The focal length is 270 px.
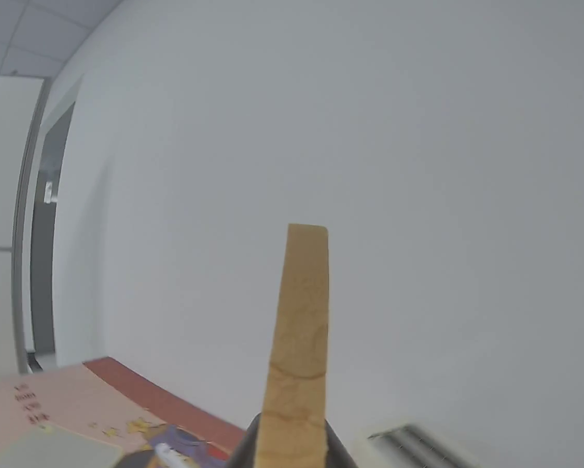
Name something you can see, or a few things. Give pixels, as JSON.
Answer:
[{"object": "bread", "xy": [299, 362]}]

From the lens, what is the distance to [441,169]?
16.52 inches

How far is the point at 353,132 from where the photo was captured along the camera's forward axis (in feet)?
1.653

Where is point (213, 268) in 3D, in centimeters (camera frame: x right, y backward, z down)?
(-19.1, -63.7, 8.1)

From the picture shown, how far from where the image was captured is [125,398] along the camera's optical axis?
1.953 feet

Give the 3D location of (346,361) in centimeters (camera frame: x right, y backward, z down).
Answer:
(10.1, -45.5, 23.2)

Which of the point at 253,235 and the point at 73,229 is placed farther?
the point at 73,229

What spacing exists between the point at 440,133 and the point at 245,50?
571 mm

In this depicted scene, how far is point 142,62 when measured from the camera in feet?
3.287

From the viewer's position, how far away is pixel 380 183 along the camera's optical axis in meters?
0.470

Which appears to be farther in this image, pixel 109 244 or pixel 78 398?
pixel 109 244

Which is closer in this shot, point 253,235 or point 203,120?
point 253,235

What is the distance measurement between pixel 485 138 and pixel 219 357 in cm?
71.2

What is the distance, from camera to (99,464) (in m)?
0.330

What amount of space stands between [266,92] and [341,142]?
0.812 feet

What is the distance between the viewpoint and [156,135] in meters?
0.835

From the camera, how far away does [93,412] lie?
491 millimetres

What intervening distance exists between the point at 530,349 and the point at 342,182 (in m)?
0.435
